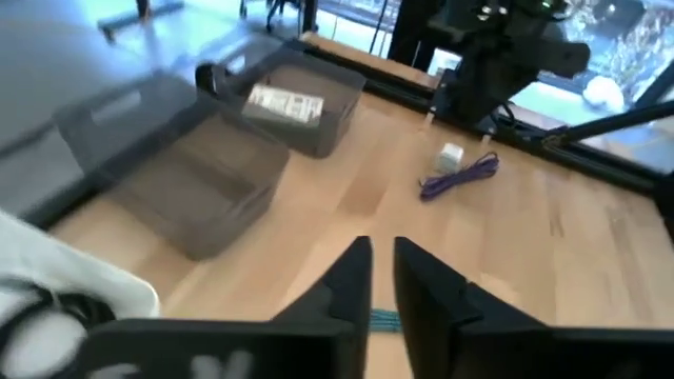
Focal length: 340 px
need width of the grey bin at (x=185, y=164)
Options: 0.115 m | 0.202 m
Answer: 0.202 m
